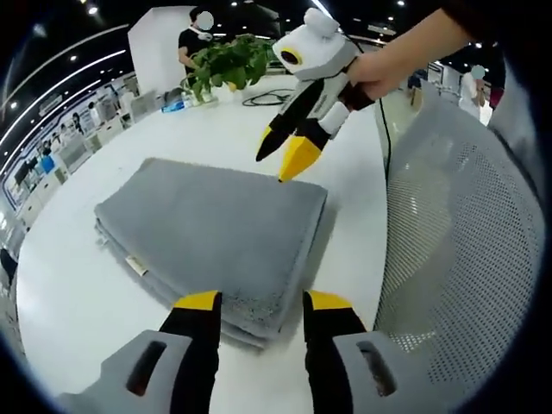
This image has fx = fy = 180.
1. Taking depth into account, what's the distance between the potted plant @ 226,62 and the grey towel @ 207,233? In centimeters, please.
About 66.4 centimeters apart.
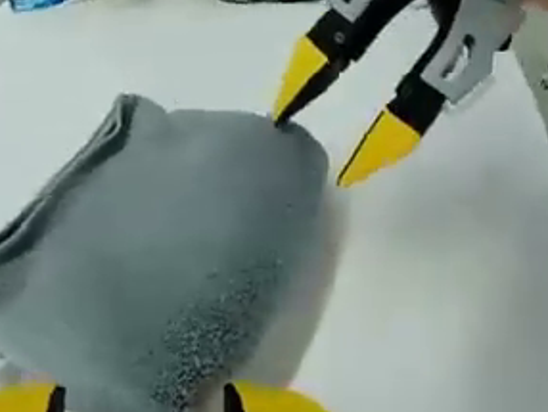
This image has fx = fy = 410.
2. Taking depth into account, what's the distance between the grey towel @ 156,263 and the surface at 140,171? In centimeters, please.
About 6.9 centimeters apart.
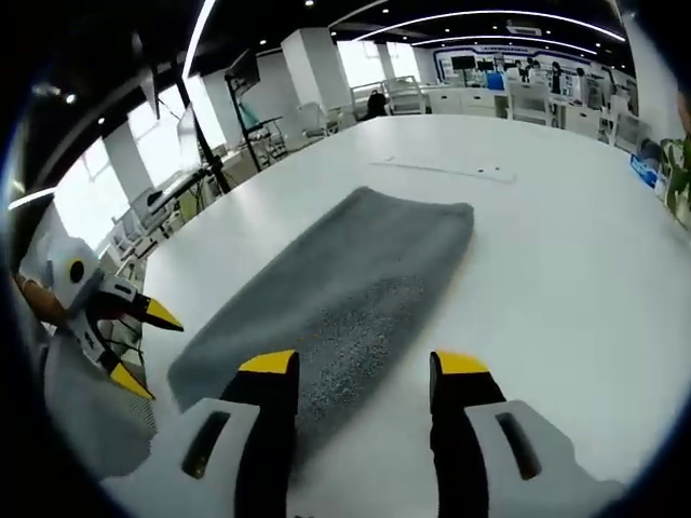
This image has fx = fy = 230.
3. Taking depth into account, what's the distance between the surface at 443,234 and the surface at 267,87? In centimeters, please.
About 515.0 centimeters apart.
